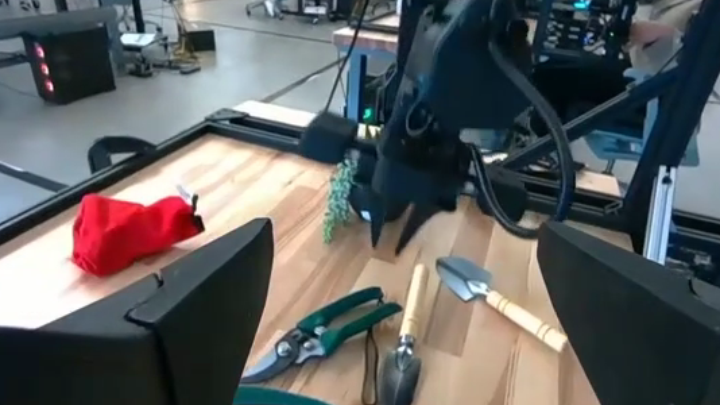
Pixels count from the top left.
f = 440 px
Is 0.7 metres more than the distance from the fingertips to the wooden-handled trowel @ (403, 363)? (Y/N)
Y
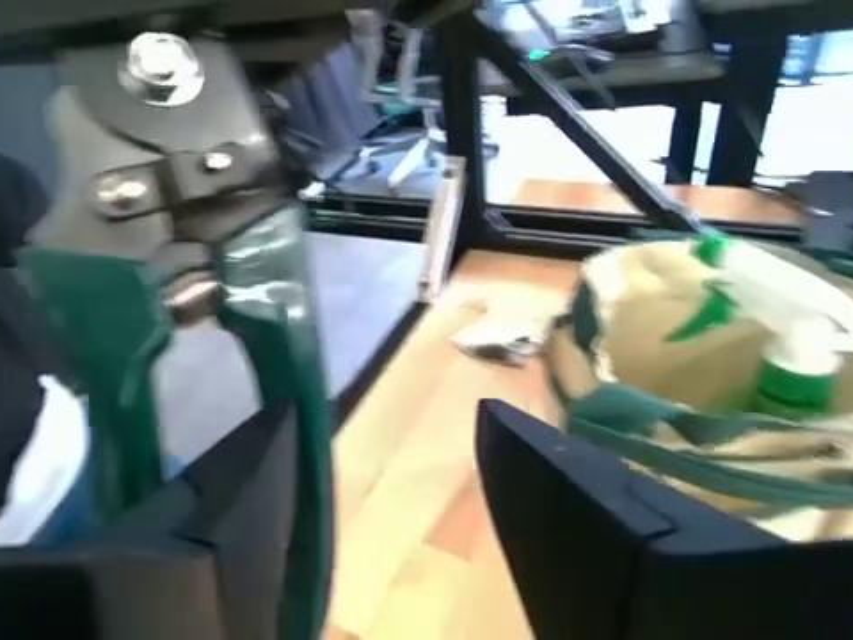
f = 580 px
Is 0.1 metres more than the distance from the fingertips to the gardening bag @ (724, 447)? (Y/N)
N
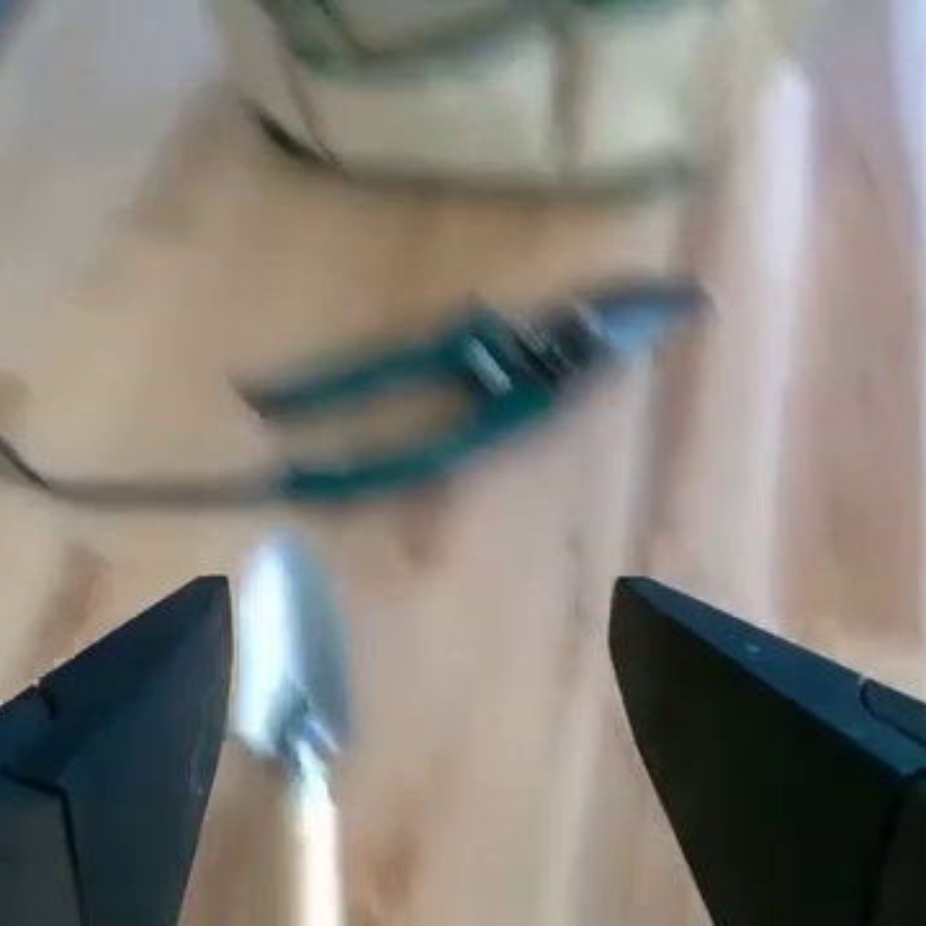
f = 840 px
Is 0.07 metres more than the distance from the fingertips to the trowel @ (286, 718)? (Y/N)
N
